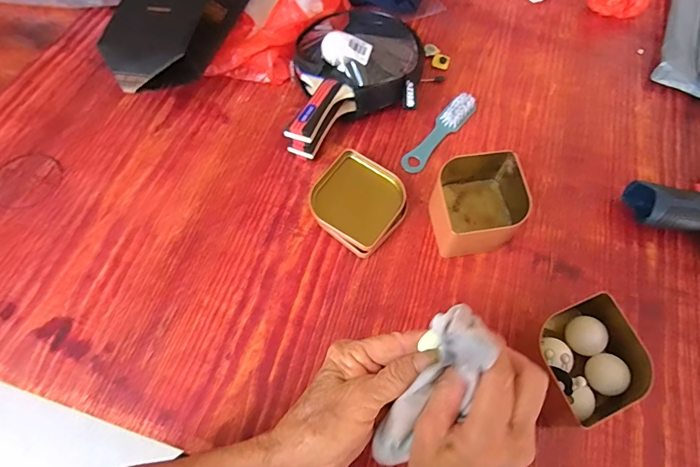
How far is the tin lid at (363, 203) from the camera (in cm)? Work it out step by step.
Opposite edges: (324, 172), (395, 229)
True size across the line of sight ≈ 10.6 cm
Size in the image = √((395 - 324)² + (229 - 172)²) = 91 px
Focal length ≈ 400 px
Distance from the camera = focal length × true size / size in the image = 400 × 10.6 / 91 = 46.6 cm
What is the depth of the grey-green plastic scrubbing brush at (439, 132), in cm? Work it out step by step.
Opposite edges: (473, 95), (404, 170)
True size across the line of sight ≈ 13.4 cm
Size in the image = √((473 - 404)² + (170 - 95)²) = 102 px
Distance from the camera = focal length × true size / size in the image = 400 × 13.4 / 102 = 52.5 cm
